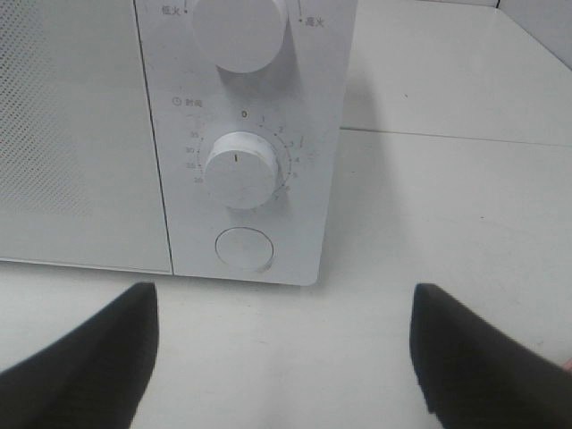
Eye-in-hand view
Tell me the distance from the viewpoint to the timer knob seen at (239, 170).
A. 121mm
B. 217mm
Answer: B
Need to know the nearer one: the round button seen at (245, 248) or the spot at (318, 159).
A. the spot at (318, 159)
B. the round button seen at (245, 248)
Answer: A
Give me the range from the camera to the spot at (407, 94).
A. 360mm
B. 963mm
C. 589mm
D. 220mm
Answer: C
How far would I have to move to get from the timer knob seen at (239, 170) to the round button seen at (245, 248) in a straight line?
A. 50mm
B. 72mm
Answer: B
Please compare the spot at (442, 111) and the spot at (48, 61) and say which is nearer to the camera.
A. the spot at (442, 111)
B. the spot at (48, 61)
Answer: B
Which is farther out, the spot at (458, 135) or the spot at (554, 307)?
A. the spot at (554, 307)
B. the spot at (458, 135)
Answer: B
